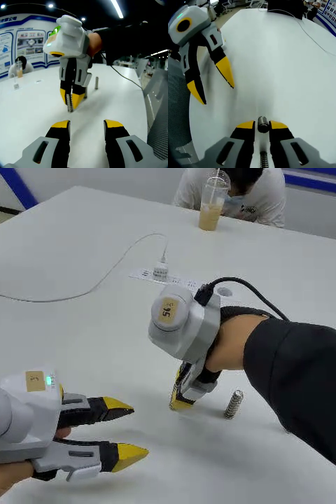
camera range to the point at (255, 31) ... 20.9 cm
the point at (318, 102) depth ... 12.5 cm
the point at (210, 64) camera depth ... 18.5 cm
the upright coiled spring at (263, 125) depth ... 8.8 cm
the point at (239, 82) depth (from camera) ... 16.0 cm
